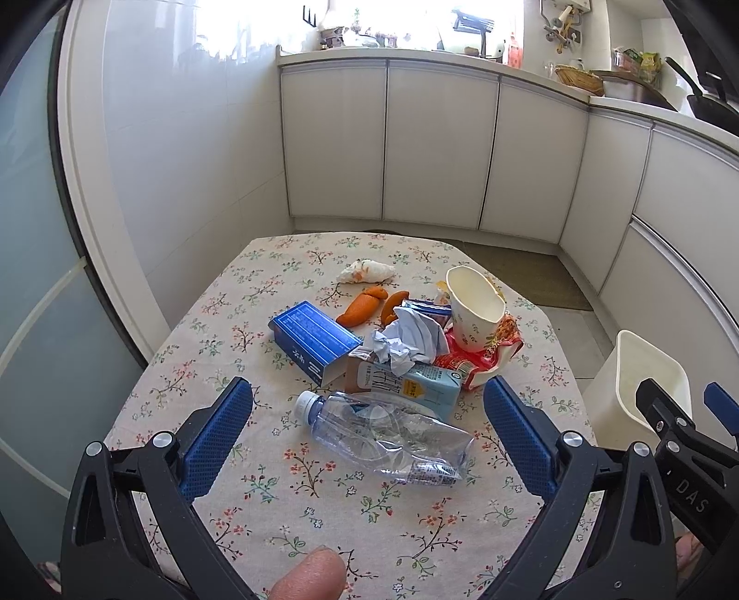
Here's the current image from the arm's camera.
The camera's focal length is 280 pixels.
### At what distance from the camera does the floral-clothed table at (222,332) appear?
15.0 in.

### please estimate depth for the milk carton at (407,386)
11.1 in.

### Compute the depth of the surface at (189,186) in camera coordinates.
20.8 in.

### Taking depth into account, what's the distance between the floral-clothed table at (222,332) and the milk carton at (407,386)?
11.0 in.

### whats closer to the camera the surface at (257,459) or the surface at (199,144)
The surface at (257,459).

### Tell me the distance from the viewpoint to the surface at (388,397).
11.7 in.

### Can you measure the surface at (553,417) to the surface at (199,144)?
33.9 in.

